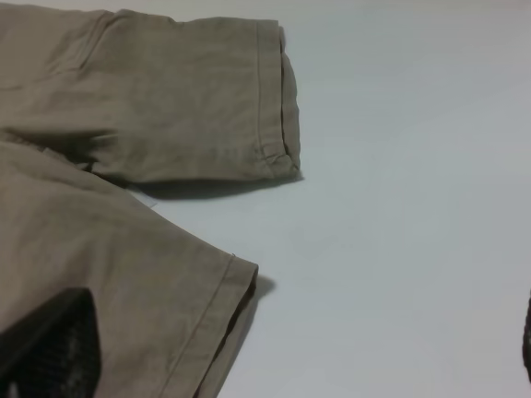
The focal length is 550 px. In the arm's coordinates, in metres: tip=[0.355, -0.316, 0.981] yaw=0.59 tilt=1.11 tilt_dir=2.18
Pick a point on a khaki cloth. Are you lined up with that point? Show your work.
Khaki cloth: at (123, 96)
Where the gripper would land if it went straight down: below the picture
Offset right in the picture: about -0.155 m
Offset up in the picture: about 0.315 m
Picture right, in the arm's axes = (cos(yaw), sin(yaw)) = (cos(0.59), sin(0.59)) = (0.831, 0.556)
Picture up, in the arm's axes = (-sin(yaw), cos(yaw)) = (-0.556, 0.831)
Move = offset right * picture right + offset up * picture up = -0.155 * (0.831, 0.556) + 0.315 * (-0.556, 0.831) = (-0.304, 0.176) m
New position = tip + move = (0.355, -0.316) + (-0.304, 0.176) = (0.051, -0.140) m
Distance to move = sqrt((-0.304)^2 + 0.176^2) = 0.351 m
Lined up (within 0.02 m)? 0.351 >= 0.02, so no
